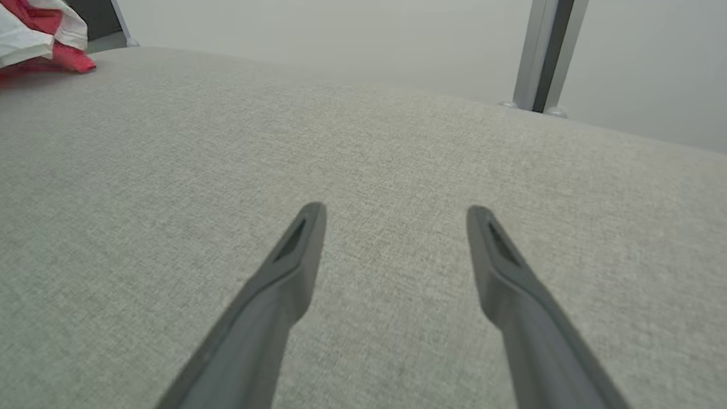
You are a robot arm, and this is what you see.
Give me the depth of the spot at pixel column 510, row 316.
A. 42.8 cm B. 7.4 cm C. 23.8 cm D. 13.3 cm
B
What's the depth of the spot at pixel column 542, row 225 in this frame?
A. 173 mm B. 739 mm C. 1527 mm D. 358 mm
A
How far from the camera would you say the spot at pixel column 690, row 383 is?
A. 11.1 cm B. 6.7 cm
A
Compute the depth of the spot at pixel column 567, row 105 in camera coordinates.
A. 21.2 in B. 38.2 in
A
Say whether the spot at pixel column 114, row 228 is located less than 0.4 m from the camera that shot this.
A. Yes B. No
A
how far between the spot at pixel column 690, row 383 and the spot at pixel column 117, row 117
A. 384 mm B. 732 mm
A
